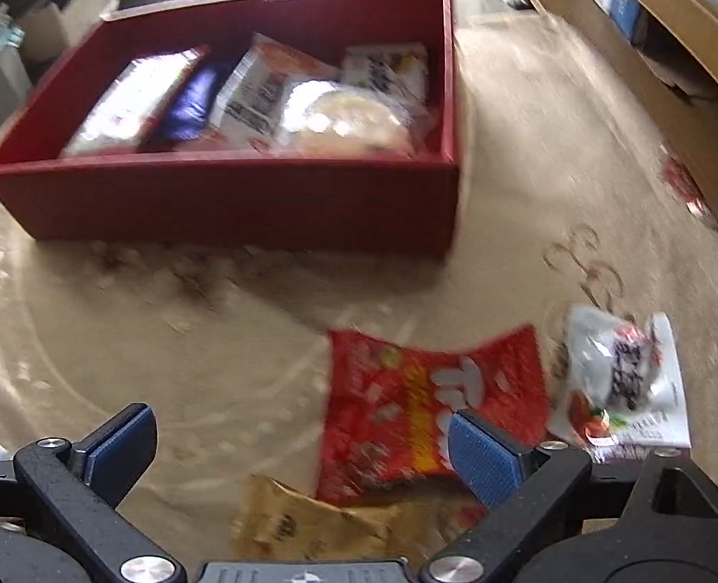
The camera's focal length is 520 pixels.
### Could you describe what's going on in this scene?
A two-fingered gripper is held over a table with a shiny beige covering, where several wrapped items that look like snacks are lying. Behind them is an open dark red box with more packets inside.

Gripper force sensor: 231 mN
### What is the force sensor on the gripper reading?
231 mN

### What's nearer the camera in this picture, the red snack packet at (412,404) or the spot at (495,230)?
red snack packet at (412,404)

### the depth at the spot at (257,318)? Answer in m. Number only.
0.262

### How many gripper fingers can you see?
There are two gripper fingers in view.

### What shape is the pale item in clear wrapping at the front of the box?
It looks round.

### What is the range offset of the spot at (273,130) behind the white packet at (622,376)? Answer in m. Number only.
0.097

